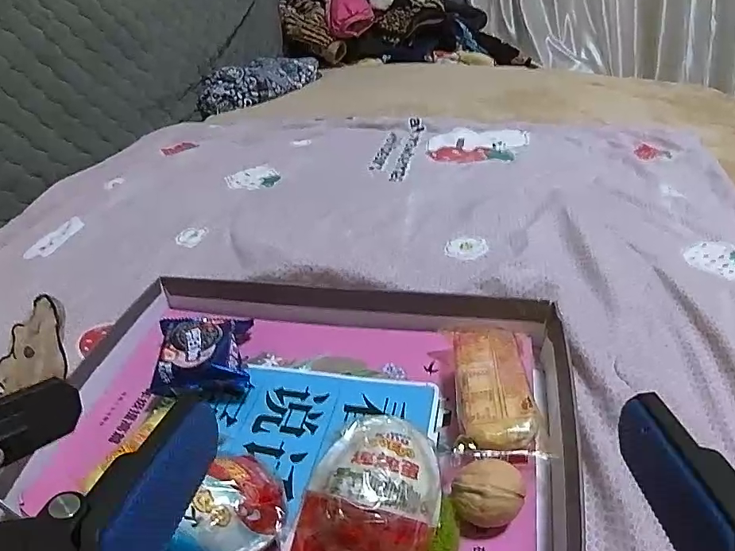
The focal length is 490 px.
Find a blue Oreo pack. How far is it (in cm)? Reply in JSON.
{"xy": [200, 351], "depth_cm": 28.5}
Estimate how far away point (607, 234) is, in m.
0.43
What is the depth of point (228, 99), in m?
1.08
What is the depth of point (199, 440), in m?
0.10
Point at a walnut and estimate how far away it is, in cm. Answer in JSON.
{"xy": [488, 491], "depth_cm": 19.7}
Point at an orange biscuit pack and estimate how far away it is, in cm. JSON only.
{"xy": [494, 390], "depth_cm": 25.1}
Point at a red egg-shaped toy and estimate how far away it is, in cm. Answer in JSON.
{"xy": [367, 506], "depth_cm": 16.2}
